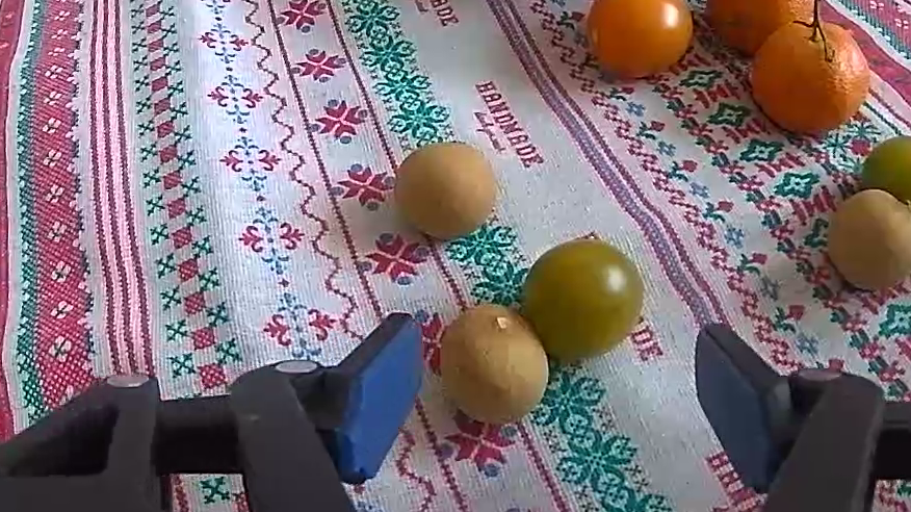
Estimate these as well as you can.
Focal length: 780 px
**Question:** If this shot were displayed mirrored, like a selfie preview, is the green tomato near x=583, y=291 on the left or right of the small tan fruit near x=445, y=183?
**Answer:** left

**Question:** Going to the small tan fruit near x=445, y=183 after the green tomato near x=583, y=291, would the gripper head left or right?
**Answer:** left

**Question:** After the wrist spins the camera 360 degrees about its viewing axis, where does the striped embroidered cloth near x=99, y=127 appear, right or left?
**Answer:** left

